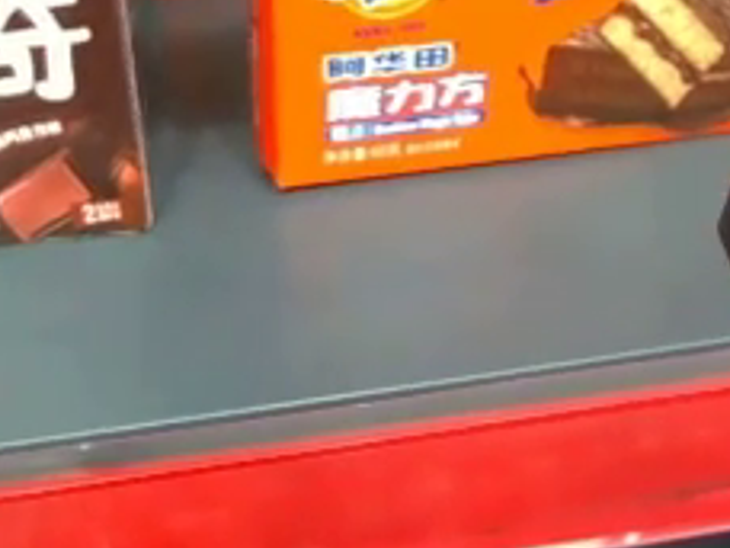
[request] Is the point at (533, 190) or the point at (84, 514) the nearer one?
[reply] The point at (84, 514).
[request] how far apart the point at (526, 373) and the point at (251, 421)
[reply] 68 millimetres.
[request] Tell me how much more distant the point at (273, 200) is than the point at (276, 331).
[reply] 43 millimetres.
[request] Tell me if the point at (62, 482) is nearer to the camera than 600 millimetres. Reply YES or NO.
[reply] YES.
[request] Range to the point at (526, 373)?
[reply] 262 millimetres.
